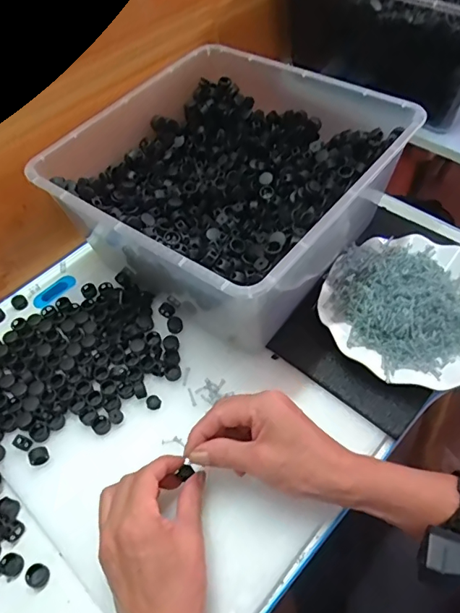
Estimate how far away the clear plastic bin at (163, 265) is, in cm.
52.6
